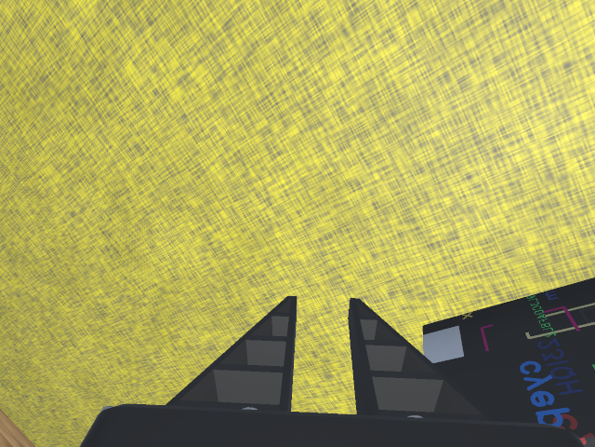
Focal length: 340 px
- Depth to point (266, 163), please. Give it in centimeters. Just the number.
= 23.2
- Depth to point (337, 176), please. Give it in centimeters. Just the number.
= 22.0
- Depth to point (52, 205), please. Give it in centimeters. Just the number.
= 31.1
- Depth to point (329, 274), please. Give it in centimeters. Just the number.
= 25.1
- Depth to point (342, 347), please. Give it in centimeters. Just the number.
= 27.5
